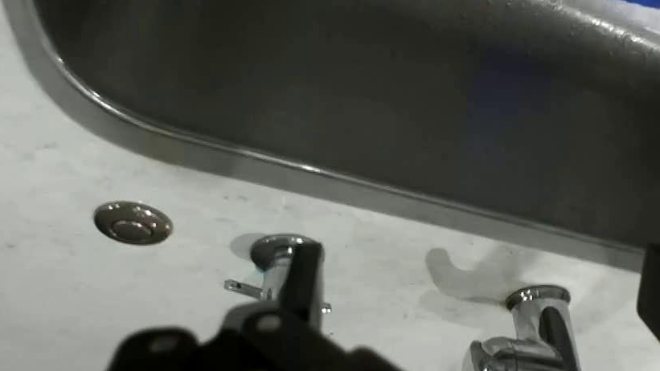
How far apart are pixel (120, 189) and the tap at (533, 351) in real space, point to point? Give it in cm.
29.3 cm.
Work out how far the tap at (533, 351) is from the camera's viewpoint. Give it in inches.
15.9 in.
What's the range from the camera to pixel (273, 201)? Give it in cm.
35.8 cm.
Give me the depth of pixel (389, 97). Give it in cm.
42.3 cm.
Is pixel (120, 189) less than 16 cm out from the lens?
No.
